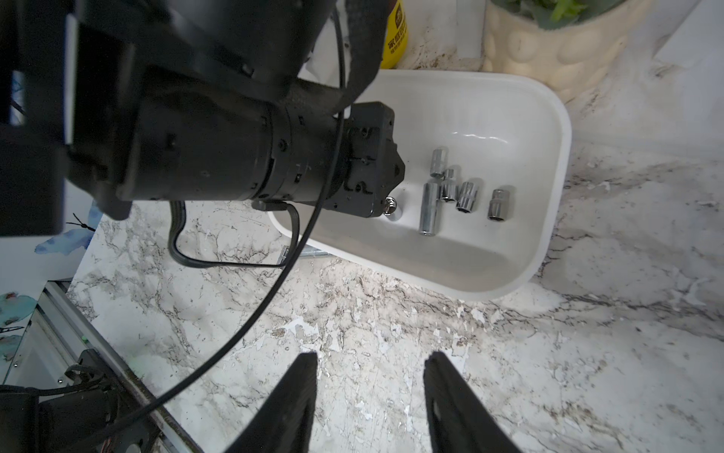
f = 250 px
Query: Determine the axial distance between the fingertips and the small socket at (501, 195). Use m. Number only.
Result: 0.151
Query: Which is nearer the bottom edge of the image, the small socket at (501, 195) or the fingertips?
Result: the fingertips
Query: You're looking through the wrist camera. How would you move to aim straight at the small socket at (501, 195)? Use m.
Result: 0.122 right and 0.009 up
